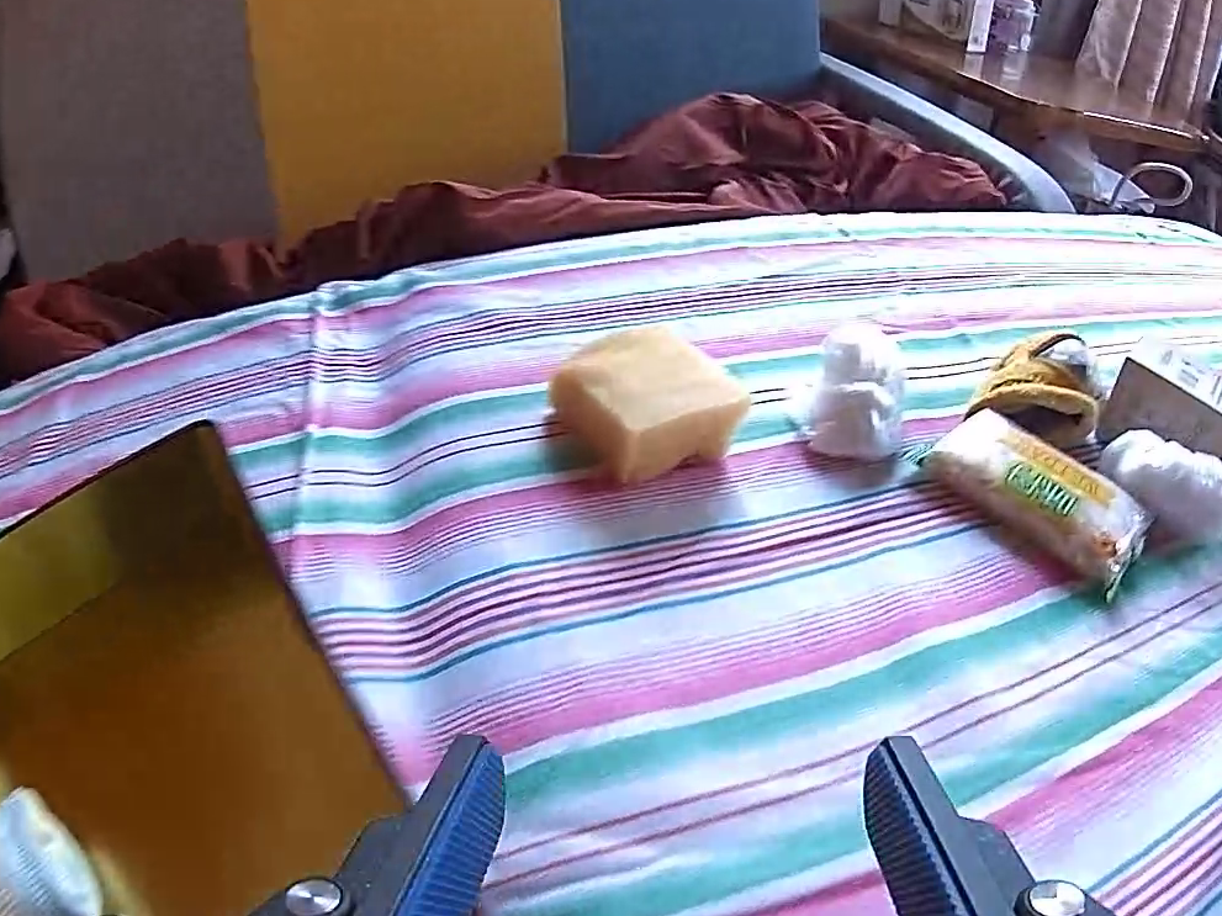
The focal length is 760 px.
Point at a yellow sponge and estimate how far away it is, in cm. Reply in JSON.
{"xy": [647, 401], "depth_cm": 28.9}
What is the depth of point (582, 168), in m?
0.606
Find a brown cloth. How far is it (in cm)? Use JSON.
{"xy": [730, 155], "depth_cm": 59.3}
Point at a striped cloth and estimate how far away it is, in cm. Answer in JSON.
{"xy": [682, 662], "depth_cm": 25.0}
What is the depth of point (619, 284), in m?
0.418
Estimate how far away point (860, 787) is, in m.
0.221
